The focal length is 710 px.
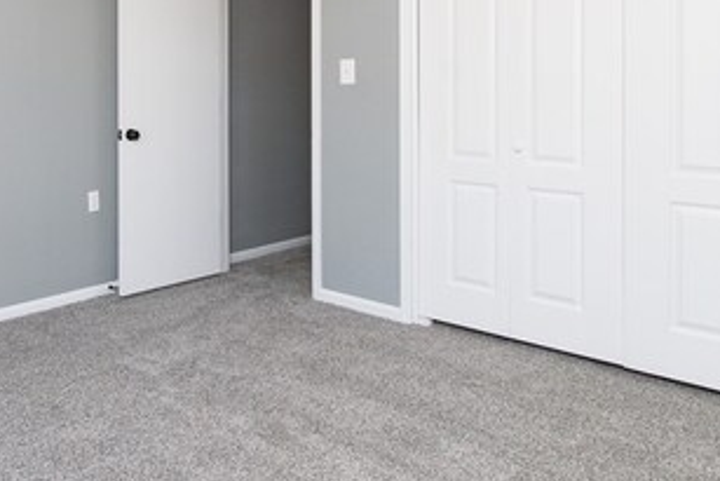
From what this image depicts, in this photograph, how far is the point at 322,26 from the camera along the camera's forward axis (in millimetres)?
3701

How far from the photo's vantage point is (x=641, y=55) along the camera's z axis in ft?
9.71

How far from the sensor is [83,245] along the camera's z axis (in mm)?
3742

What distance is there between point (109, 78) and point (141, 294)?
1231 millimetres

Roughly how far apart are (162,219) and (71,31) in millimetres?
1177

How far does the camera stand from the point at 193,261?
4.21m

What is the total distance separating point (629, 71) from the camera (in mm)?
2994

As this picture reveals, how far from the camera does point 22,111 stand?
10.9 feet

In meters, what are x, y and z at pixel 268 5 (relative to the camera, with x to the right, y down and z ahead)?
(-0.64, -1.66, 4.86)

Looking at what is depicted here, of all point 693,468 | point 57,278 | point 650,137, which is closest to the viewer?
point 693,468

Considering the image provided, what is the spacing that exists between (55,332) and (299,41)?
2.88 metres

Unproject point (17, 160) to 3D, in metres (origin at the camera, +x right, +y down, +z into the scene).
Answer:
(-1.73, -0.39, 3.33)

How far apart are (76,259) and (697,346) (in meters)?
2.85

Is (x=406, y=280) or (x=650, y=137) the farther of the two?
(x=406, y=280)

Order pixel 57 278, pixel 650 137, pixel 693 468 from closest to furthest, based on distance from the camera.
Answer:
1. pixel 693 468
2. pixel 650 137
3. pixel 57 278

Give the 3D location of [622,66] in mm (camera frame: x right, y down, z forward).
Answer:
(1005, -702, 3013)

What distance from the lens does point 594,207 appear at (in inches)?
125

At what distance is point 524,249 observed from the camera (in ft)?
11.1

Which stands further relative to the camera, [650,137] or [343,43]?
[343,43]

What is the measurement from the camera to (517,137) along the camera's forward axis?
329 centimetres

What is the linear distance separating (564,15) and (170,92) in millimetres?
2080

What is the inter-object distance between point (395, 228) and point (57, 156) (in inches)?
70.5

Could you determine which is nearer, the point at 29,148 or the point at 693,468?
the point at 693,468
